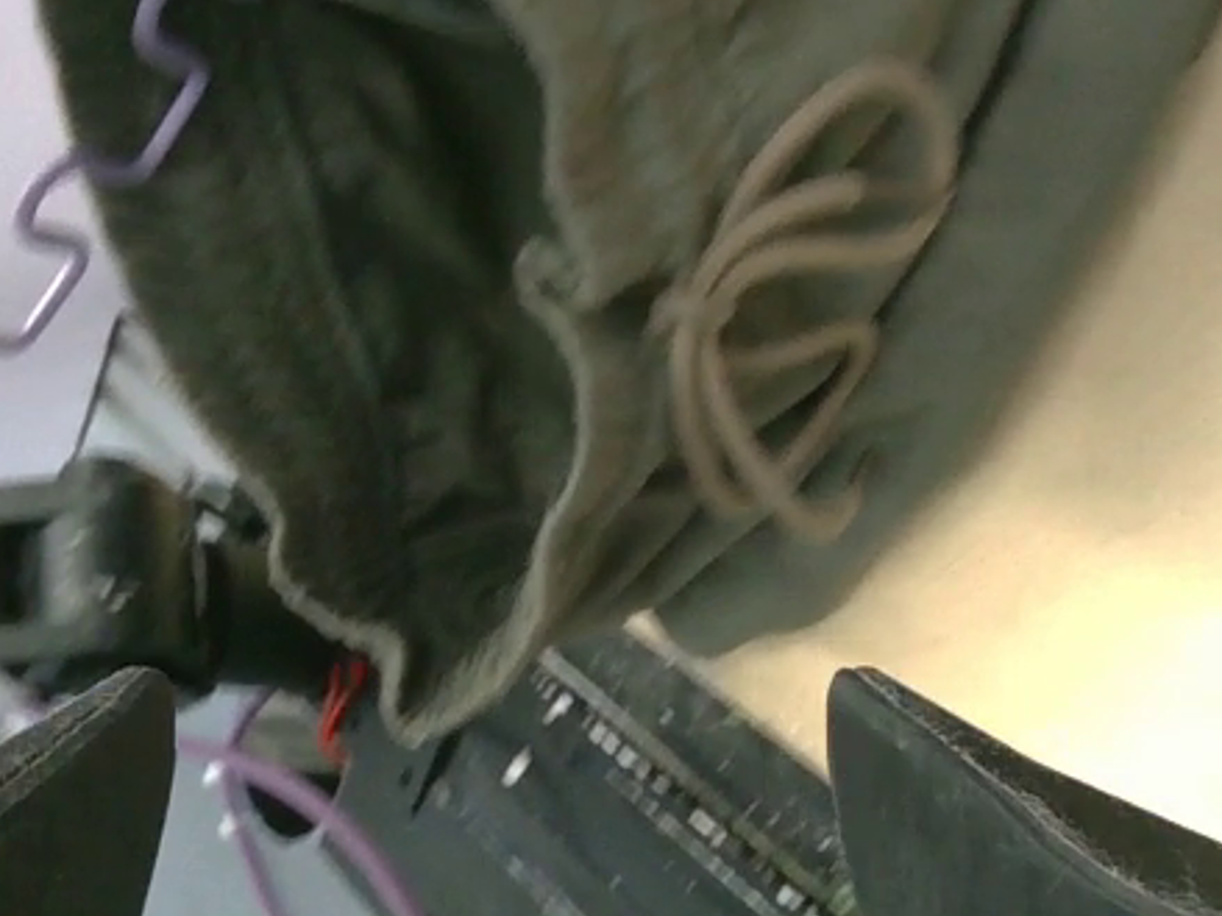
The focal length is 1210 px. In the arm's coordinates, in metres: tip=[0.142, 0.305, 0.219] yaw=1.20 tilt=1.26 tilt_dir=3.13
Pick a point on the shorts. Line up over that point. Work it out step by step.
Shorts: pixel (649, 218)
Where the gripper would land: (1151, 752)
Error right in the image ≈ -0.022 m
Error up in the image ≈ 0.092 m
Image right, in the arm's axes = (cos(yaw), sin(yaw)) = (cos(1.20), sin(1.20)) = (0.362, 0.932)
Image up, in the arm's axes = (-sin(yaw), cos(yaw)) = (-0.932, 0.362)
Move = error right × image right + error up × image up = -0.022 × (0.362, 0.932) + 0.092 × (-0.932, 0.362) = (-0.094, 0.013) m
New position = tip + move = (0.142, 0.305) + (-0.094, 0.013) = (0.048, 0.318) m
Distance to move = √((-0.094)² + 0.013²) = 0.095 m
Already lined up (within 0.02 m)? 0.095 ≥ 0.02, so no
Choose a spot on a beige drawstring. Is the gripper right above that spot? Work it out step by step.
Beige drawstring: pixel (705, 368)
Where the gripper would land: (1151, 752)
Error right in the image ≈ -0.034 m
Error up in the image ≈ 0.075 m
Image right, in the arm's axes = (cos(yaw), sin(yaw)) = (cos(1.20), sin(1.20)) = (0.362, 0.932)
Image up, in the arm's axes = (-sin(yaw), cos(yaw)) = (-0.932, 0.362)
Move = error right × image right + error up × image up = -0.034 × (0.362, 0.932) + 0.075 × (-0.932, 0.362) = (-0.082, -0.005) m
New position = tip + move = (0.142, 0.305) + (-0.082, -0.005) = (0.060, 0.300) m
Distance to move = √((-0.082)² + (-0.005)²) = 0.082 m
Lined up (within 0.02 m)? 0.082 ≥ 0.02, so no
